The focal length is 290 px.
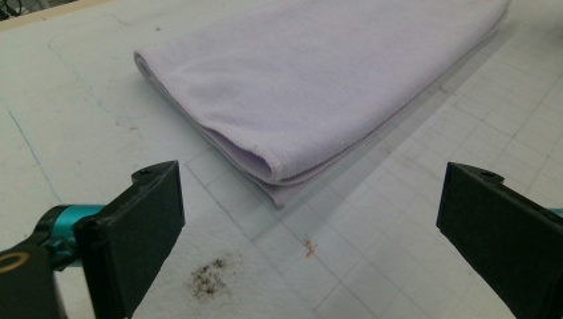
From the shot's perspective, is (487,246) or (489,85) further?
(489,85)

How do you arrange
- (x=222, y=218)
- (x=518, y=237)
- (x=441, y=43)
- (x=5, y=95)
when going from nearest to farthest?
(x=518, y=237) → (x=222, y=218) → (x=5, y=95) → (x=441, y=43)

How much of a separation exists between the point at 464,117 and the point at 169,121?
0.229 metres

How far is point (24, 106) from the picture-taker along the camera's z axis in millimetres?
220

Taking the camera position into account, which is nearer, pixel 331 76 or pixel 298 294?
pixel 298 294

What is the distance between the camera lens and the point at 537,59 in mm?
284

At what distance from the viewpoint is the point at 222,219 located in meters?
0.167

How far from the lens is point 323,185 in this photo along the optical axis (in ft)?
0.602

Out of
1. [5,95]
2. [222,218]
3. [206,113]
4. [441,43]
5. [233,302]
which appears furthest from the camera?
[441,43]

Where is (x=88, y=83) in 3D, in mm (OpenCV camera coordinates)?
(-163, -64, 240)

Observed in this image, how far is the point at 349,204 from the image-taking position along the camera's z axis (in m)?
0.176

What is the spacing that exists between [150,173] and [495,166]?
21.8cm

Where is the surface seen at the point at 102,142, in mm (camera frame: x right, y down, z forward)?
(-125, -12, 200)

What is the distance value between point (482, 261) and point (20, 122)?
0.284 meters

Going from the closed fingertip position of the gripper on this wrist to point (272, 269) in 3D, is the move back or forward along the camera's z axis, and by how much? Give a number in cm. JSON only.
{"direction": "forward", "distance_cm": 3.7}

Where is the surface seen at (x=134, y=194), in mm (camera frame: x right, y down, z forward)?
(-38, 9, 74)

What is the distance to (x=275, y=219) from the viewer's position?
0.553ft

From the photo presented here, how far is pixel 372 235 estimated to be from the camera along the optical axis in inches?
6.45

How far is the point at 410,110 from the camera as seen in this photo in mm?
229

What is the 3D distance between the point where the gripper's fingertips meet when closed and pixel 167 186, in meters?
0.051

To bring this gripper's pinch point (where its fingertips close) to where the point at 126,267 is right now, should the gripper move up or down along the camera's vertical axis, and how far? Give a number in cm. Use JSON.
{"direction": "down", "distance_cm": 1.7}

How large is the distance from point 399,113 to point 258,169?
128 millimetres

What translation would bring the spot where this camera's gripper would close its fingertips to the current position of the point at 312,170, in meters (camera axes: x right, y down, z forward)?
(0.010, 0.000, 0.070)

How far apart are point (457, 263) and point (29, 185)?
0.840 ft

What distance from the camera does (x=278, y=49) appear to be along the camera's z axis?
25.8 centimetres

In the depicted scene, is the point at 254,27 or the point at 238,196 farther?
the point at 254,27

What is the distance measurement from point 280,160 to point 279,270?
5.8 centimetres
